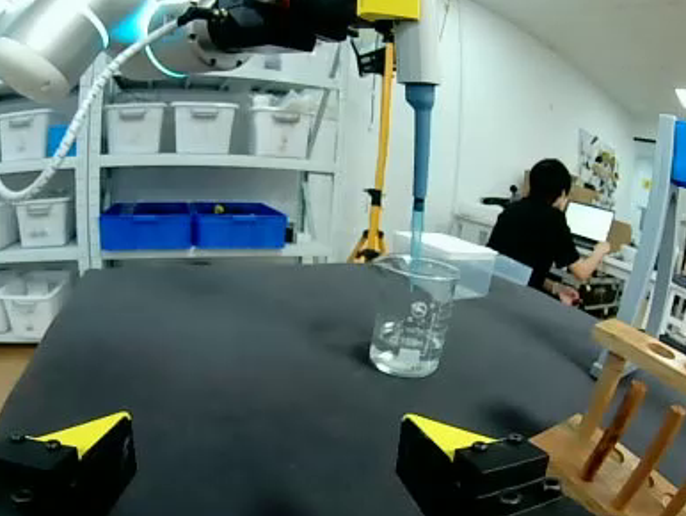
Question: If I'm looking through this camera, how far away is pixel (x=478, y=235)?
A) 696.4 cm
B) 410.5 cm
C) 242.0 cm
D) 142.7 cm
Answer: C

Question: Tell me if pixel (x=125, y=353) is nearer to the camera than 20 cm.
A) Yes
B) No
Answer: B

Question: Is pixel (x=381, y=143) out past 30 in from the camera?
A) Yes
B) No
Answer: A

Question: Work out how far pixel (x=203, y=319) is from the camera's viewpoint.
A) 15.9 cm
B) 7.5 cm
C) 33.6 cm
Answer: C

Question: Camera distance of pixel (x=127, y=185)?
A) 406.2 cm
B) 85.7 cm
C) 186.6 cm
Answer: C

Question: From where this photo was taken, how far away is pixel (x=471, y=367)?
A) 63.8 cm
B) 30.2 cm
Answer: B

